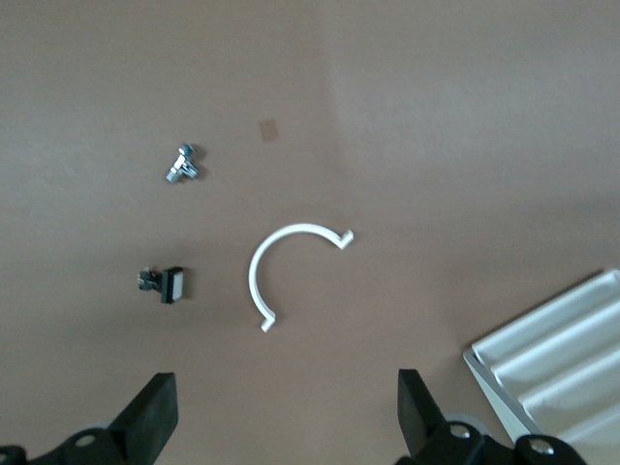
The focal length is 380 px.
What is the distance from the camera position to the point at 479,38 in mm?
530

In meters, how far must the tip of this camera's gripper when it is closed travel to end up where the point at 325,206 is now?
0.413

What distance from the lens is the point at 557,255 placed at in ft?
1.907

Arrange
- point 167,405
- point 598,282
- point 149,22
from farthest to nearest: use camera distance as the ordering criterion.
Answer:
point 598,282, point 149,22, point 167,405

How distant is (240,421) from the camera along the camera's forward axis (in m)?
0.613

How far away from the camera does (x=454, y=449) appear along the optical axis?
3.79 inches

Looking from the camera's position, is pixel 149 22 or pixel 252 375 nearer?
pixel 149 22

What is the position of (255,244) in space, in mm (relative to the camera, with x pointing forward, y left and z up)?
(568, 87, -12)

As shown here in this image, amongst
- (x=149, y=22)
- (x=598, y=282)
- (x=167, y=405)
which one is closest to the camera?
(x=167, y=405)

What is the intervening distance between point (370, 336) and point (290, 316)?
5.19 inches

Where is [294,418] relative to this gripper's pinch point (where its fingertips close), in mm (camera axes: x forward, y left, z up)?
(450, 19, -236)

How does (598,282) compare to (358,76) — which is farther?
(598,282)

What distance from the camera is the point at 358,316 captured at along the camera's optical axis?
59.0 centimetres

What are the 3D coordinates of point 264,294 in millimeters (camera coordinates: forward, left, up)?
(580, 74, -90)

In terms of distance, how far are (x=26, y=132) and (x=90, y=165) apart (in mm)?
99

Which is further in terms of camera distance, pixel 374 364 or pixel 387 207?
pixel 374 364

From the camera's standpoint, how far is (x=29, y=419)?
1.975ft

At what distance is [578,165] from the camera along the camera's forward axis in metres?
0.560

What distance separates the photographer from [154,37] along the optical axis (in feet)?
1.707

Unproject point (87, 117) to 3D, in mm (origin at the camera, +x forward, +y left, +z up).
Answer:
(535, 324, 171)

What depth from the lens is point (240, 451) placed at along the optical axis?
0.621 metres

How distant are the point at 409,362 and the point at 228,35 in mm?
564

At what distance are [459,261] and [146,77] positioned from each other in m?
0.534

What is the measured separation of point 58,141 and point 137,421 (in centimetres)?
56.1

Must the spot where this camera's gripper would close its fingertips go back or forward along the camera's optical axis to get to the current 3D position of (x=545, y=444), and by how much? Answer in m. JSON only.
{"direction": "back", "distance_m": 0.069}

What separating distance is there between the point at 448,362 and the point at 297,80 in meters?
0.495

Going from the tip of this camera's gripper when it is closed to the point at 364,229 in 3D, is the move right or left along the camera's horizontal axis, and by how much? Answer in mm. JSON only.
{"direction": "right", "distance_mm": 88}
